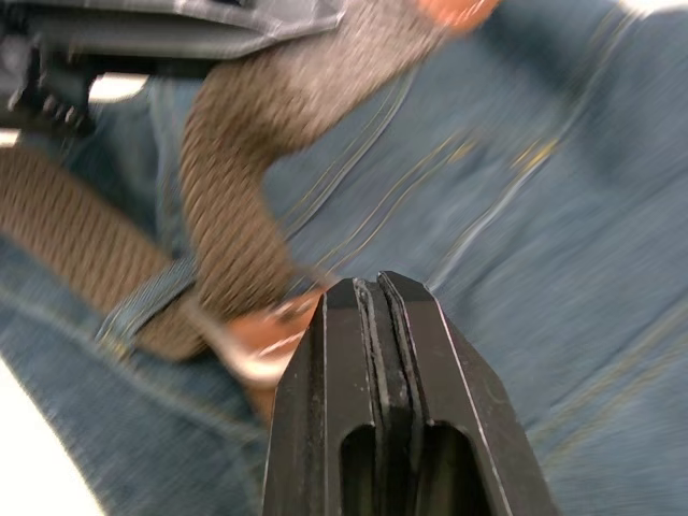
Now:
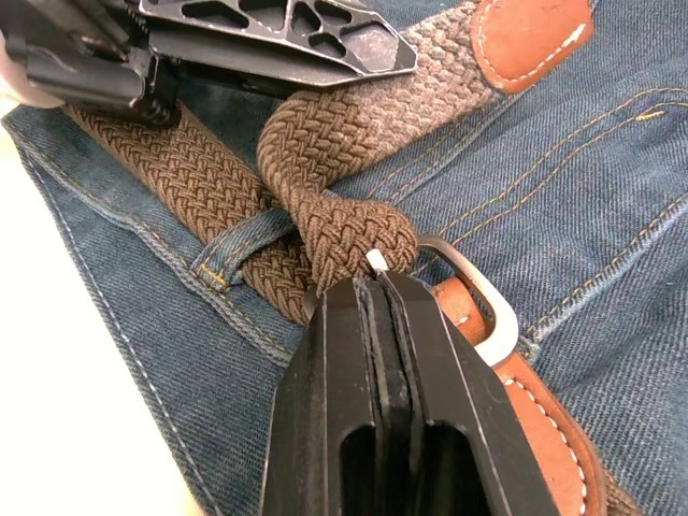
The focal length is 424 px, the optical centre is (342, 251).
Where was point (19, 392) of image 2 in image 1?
out of view
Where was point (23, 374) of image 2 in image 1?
out of view
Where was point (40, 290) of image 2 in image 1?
out of view
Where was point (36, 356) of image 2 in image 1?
out of view
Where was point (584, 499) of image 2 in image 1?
hidden
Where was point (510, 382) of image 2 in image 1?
hidden
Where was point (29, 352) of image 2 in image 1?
out of view
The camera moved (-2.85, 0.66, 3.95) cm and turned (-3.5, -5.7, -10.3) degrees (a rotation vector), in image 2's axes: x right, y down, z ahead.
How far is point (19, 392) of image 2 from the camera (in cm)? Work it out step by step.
Same point in image 1: out of view, so can't triangulate
Depth ≈ 10.9 cm
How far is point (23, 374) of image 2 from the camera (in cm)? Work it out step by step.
Same point in image 1: out of view, so can't triangulate
Depth ≈ 11.1 cm
